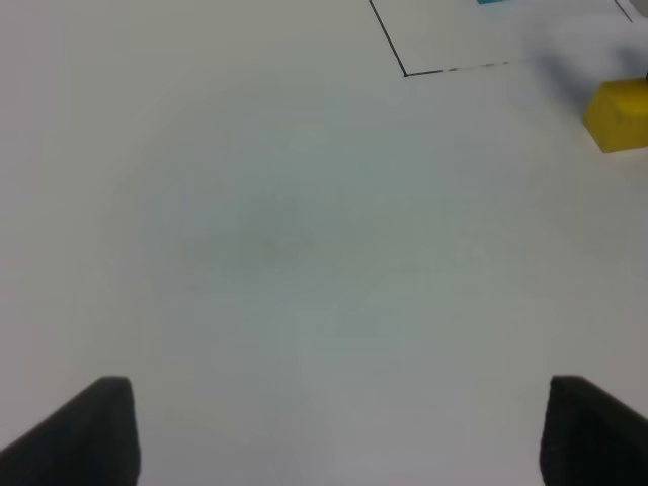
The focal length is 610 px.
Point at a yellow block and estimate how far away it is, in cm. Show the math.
Position in the image: (618, 113)
Endpoints: (615, 81), (615, 151)
Apparent size = 151 - 81 = 70 px
Actual size: about 5.1 cm
Depth = focal length * actual size / apparent size = 610 * 5.1 / 70 = 44.4 cm
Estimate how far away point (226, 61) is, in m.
0.511
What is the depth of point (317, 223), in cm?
41.2
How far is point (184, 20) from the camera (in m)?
0.544
